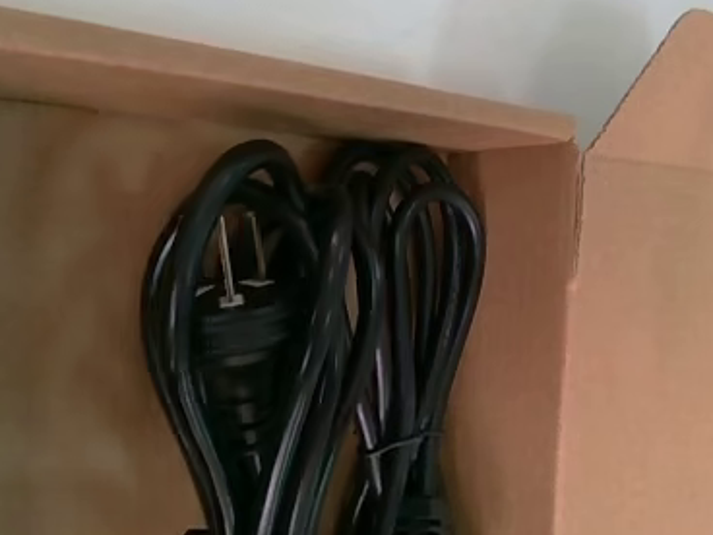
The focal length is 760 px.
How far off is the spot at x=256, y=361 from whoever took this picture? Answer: 17.6 centimetres
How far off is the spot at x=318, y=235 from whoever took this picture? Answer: 18.4 centimetres
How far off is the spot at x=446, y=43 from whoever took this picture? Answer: 25.5 centimetres
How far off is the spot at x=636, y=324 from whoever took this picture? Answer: 22.9 centimetres
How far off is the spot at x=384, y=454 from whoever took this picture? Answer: 20.9 centimetres
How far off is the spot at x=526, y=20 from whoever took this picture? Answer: 27.9 centimetres
